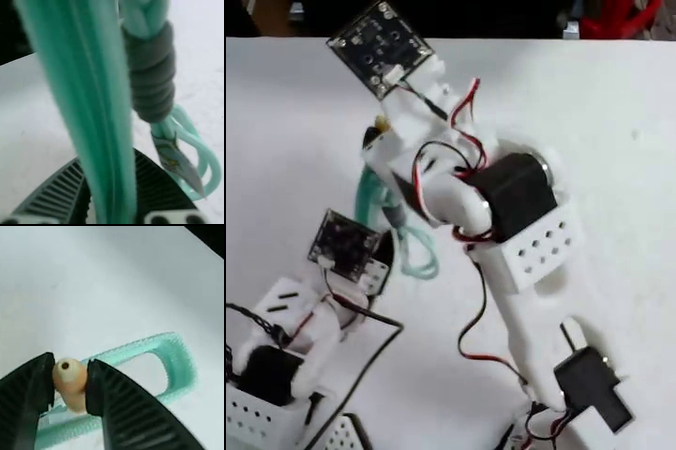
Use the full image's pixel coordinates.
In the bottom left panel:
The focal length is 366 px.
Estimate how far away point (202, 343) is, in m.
0.403
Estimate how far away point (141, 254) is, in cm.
44.1
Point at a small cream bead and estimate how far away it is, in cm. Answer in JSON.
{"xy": [67, 382], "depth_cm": 13.0}
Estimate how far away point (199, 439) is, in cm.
35.8
